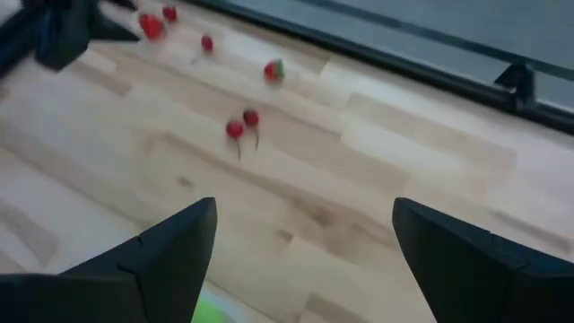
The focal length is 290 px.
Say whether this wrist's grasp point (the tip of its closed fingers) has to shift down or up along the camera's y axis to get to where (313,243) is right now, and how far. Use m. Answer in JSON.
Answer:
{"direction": "down", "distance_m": 0.077}

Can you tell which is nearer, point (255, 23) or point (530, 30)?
point (255, 23)

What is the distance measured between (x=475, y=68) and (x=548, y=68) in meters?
0.358

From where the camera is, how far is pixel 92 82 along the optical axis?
0.449 m

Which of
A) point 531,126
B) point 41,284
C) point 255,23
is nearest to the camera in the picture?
point 41,284

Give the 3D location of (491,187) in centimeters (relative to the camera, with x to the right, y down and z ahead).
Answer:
(24.8, 3.4, 34.8)

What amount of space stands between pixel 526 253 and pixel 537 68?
191.8 centimetres

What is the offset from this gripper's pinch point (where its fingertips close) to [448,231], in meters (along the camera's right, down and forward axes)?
(0.033, 0.001, -0.031)

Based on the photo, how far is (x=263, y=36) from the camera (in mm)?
471

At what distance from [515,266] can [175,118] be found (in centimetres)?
41.5

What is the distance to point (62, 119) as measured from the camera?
42.0 cm

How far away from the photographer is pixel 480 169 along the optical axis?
0.358m

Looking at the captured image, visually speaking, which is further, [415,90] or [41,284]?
[415,90]

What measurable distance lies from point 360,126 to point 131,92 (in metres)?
0.339

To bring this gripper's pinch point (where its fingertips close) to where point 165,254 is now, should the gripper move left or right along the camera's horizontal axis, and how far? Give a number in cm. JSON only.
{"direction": "left", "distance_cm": 3.8}

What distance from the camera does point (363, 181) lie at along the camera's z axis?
0.359 metres

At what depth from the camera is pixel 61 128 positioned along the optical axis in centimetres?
41.3

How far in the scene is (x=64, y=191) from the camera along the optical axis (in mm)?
372

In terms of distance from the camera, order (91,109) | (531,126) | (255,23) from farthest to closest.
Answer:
(255,23) > (91,109) > (531,126)

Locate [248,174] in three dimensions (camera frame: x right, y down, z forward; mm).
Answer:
(-47, 19, 370)

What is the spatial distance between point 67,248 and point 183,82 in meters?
0.263

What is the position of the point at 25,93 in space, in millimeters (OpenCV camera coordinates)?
(-401, -101, 444)

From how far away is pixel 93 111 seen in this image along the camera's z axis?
0.424 m

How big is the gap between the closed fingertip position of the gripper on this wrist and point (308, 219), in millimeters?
240

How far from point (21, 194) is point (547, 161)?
26.32 inches

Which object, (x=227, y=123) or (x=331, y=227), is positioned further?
(x=227, y=123)

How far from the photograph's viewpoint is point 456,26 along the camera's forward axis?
5.293ft
